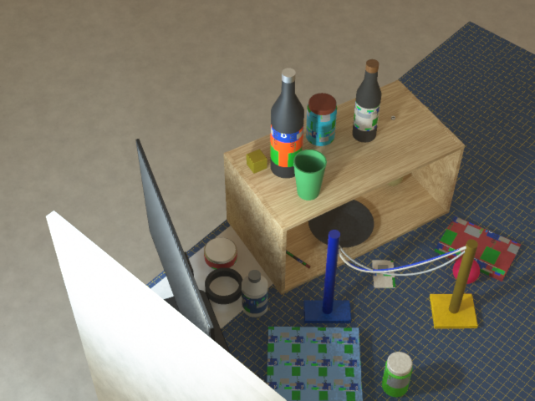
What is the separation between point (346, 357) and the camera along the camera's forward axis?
2.120 meters

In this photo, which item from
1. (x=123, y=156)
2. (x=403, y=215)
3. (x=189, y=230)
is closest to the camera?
(x=403, y=215)

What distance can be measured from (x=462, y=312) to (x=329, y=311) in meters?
0.325

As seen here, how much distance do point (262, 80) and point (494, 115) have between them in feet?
5.131

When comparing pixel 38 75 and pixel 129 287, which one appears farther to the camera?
pixel 38 75

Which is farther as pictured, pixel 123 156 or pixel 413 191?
pixel 123 156

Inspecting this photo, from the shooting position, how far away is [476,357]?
2172 mm

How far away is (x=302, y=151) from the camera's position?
2.103 metres

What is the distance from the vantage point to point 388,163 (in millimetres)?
2225

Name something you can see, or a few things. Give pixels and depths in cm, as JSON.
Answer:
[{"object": "book", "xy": [489, 250], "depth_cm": 236.4}]

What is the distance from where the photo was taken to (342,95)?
4016mm

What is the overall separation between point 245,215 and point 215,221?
127.0 cm

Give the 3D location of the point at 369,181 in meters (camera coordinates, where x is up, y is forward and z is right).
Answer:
(0.045, 2.186, 0.244)

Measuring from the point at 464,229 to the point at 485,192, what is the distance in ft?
0.526

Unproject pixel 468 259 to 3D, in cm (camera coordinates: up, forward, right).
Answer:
(-13.3, 206.8, 45.3)

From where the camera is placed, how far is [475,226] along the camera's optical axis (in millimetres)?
2415

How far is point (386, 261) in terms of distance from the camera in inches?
92.64

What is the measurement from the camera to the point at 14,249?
11.348ft
